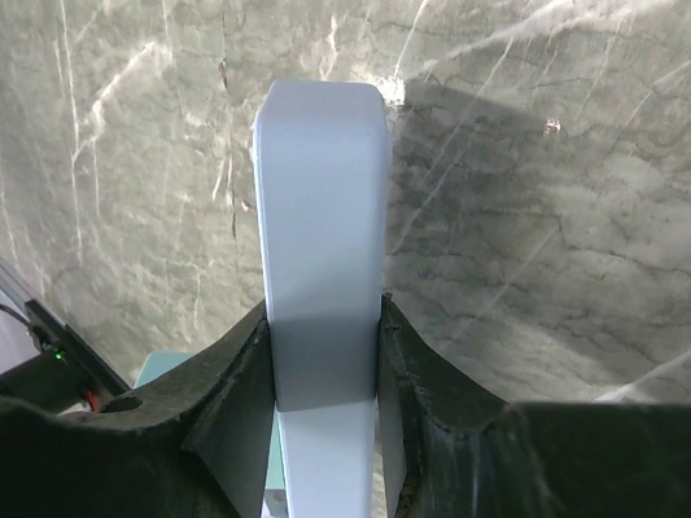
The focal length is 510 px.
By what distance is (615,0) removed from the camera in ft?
0.333

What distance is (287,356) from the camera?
126 mm

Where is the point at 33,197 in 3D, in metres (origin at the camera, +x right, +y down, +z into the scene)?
(-0.256, -0.051, 0.413)

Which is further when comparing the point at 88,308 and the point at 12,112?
the point at 88,308

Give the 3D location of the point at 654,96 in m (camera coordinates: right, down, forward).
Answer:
(0.064, -0.034, 0.104)

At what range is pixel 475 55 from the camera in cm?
12.5

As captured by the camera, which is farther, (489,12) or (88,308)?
(88,308)

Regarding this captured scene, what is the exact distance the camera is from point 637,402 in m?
0.136

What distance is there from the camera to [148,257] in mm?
306

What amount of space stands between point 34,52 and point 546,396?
328 millimetres

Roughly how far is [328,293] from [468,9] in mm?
76

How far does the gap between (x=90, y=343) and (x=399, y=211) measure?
421 mm

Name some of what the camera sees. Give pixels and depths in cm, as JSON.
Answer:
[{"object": "strip", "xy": [320, 200], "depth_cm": 10.2}]

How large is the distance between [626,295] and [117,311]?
358 millimetres

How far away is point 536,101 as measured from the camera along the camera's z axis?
120mm

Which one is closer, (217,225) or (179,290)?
(217,225)

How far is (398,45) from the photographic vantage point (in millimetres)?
138

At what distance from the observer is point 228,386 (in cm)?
8.5
